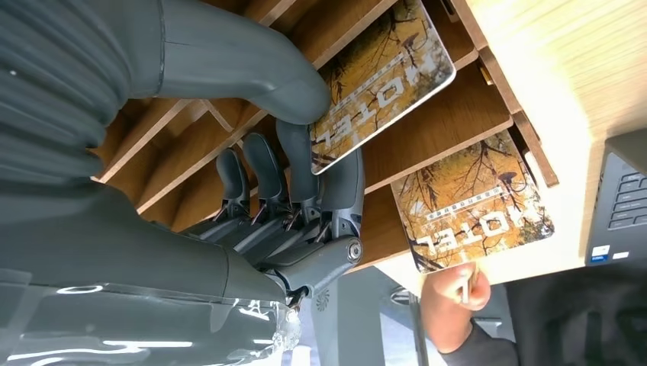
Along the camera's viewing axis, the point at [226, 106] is 184 millimetres out.
